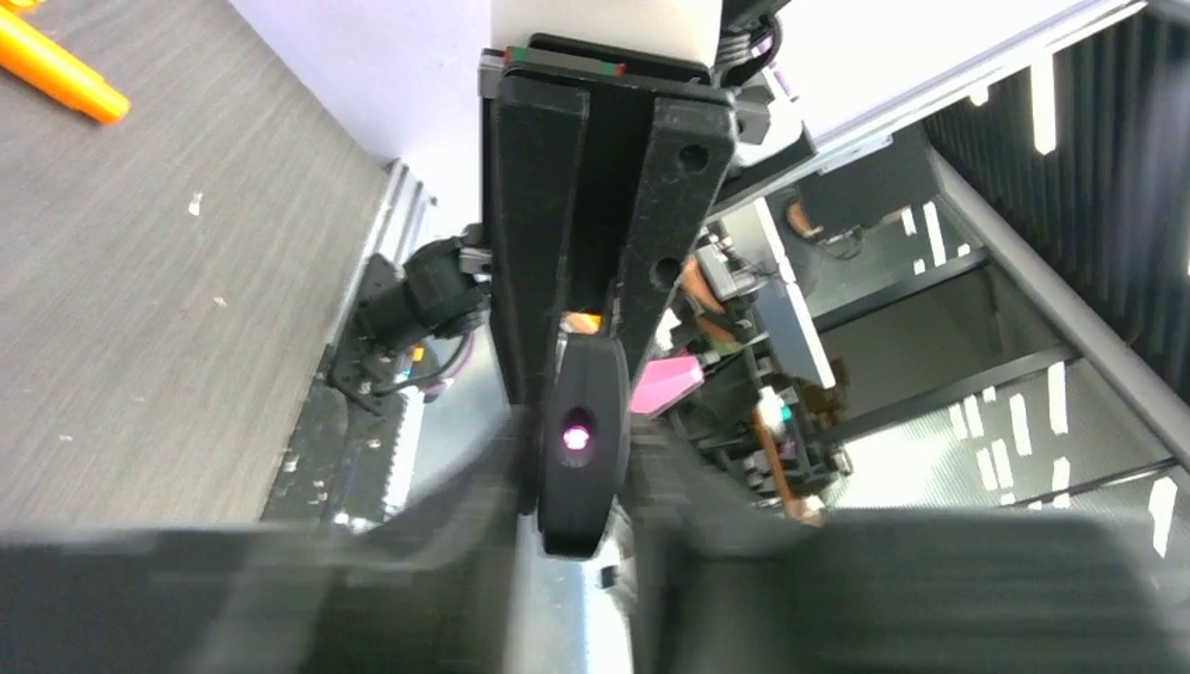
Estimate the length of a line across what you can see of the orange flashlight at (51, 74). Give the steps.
Actual size: about 3.2 cm
Endpoints: (40, 90), (68, 53)
Apparent size = sqrt((68 - 40)^2 + (90 - 53)^2) = 46 px
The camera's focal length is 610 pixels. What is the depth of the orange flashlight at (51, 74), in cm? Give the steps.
Distance = focal length * actual size / apparent size = 610 * 3.2 / 46 = 42.4 cm
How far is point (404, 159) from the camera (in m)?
0.83
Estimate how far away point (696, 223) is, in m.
0.16
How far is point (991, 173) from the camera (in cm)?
424.4
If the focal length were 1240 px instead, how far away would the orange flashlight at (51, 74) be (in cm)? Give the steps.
Distance = focal length * actual size / apparent size = 1240 * 3.2 / 46 = 86.3 cm
